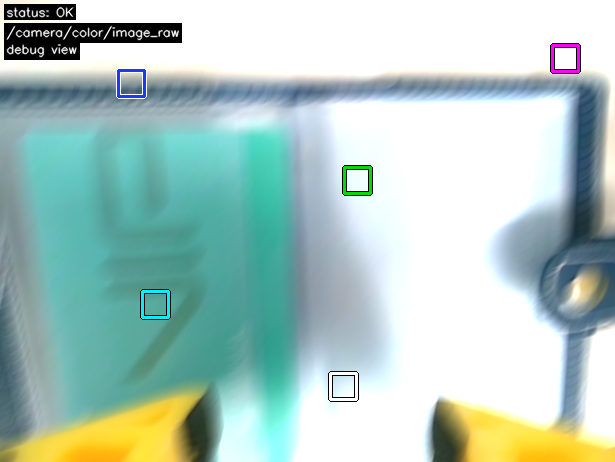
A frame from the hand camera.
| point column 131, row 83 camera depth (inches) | 4.1 |
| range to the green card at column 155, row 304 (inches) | 4.0 |
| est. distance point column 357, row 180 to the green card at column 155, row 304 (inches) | 2.2 |
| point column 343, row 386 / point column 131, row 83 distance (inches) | 3.5 |
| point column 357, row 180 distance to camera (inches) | 4.2 |
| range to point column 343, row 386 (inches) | 4.5 |
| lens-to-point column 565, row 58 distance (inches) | 4.6 |
